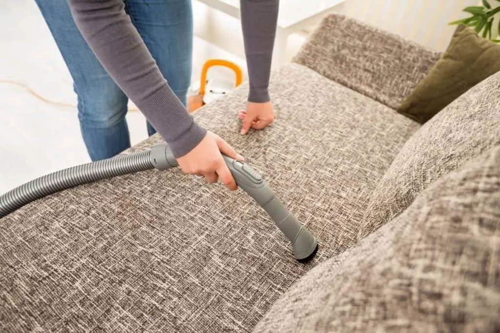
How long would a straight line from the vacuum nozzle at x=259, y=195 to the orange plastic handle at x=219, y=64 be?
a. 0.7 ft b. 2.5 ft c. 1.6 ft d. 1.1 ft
b. 2.5 ft
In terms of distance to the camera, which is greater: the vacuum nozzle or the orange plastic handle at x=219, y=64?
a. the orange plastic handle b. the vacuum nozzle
a. the orange plastic handle
